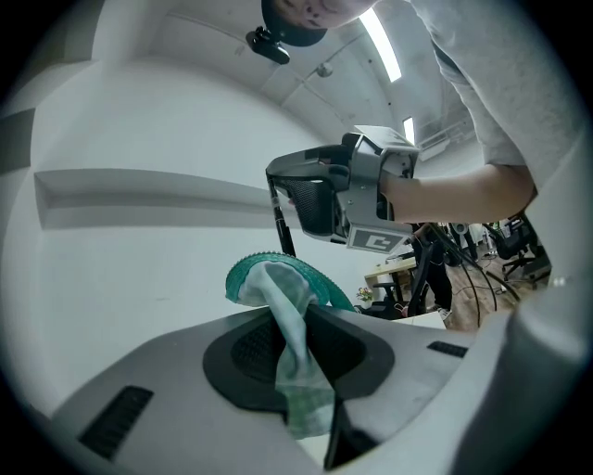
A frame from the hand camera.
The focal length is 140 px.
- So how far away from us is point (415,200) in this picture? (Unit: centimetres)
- Its depth is about 12.6 cm.
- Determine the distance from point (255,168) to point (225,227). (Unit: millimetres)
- Somewhere around 390 mm.
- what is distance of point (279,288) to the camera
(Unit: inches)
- That's 3.8 in.
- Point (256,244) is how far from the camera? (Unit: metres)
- Somewhere near 0.777 m.
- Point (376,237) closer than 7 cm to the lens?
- nope
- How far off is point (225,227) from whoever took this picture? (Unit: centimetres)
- 68.0 cm or so.
